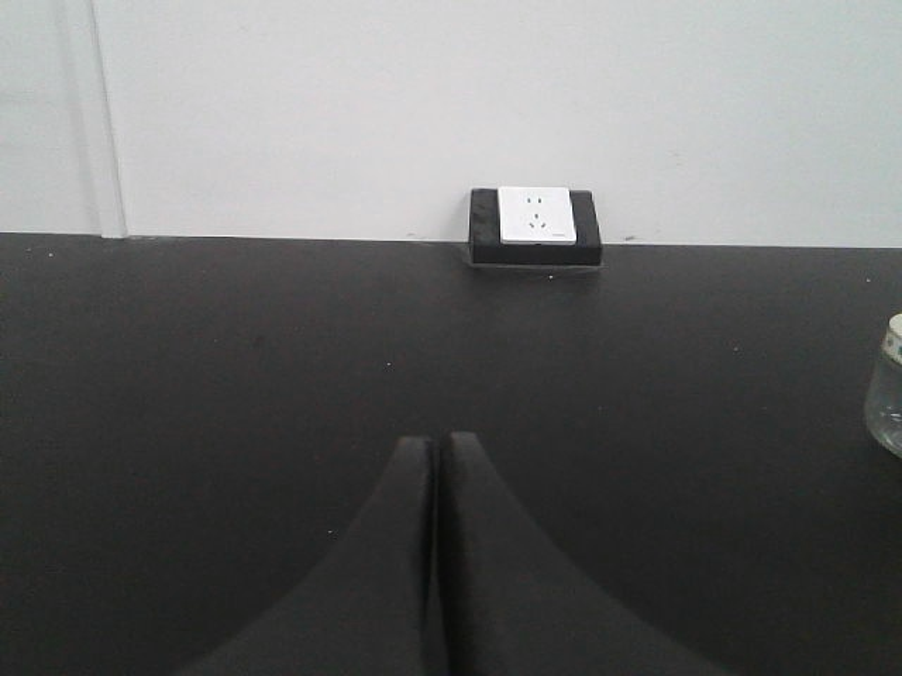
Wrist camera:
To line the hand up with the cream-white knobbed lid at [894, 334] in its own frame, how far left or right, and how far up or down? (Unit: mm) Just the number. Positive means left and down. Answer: -287, 101
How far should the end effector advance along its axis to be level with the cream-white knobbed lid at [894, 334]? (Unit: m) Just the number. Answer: 0.287
